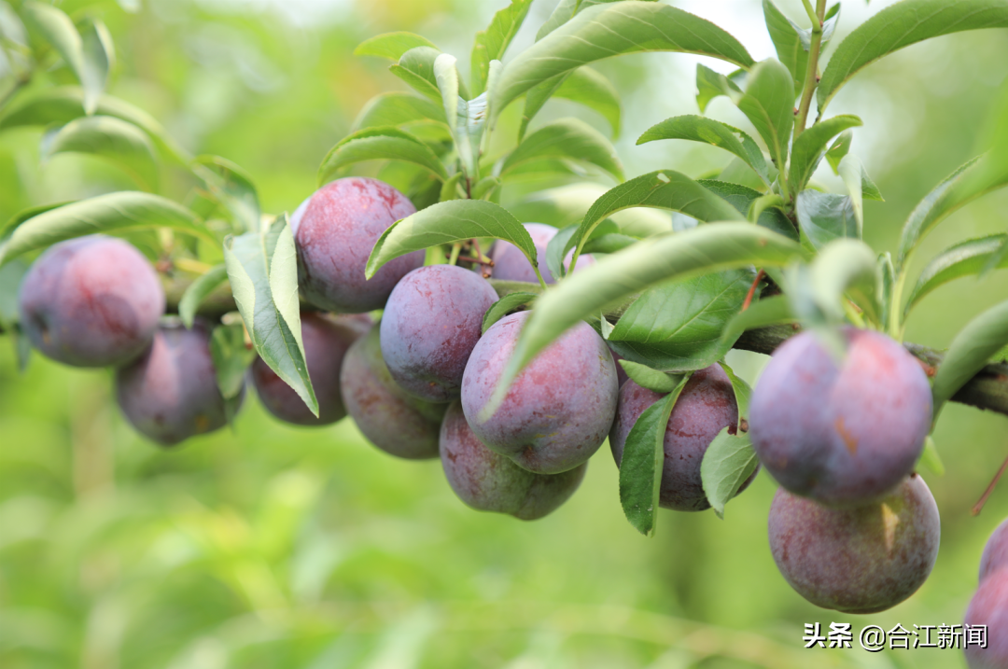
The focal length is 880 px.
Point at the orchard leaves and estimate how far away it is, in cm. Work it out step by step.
Pixel: (270, 300)
Edge pixels: (252, 231), (313, 413)
Size in the image = √((313 − 252)² + (413 − 231)²) = 192 px
Real size ≈ 6.5 cm
Depth = focal length × real size ÷ size in the image = 880 × 6.5 ÷ 192 = 29.8 cm
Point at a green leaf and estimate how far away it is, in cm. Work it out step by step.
Pixel: (641, 277)
Edge pixels: (483, 411), (780, 235)
Size in the image = √((780 − 483)² + (411 − 235)²) = 345 px
Real size ≈ 8.0 cm
Depth = focal length × real size ÷ size in the image = 880 × 8.0 ÷ 345 = 20.4 cm
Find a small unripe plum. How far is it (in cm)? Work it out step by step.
Pixel: (842, 416)
Edge pixels: (753, 440), (931, 392)
Size in the image = √((931 − 753)² + (440 − 392)²) = 184 px
Real size ≈ 4.6 cm
Depth = focal length × real size ÷ size in the image = 880 × 4.6 ÷ 184 = 22.0 cm
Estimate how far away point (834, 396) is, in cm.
21.7
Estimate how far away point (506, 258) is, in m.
0.367
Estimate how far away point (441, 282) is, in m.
0.309
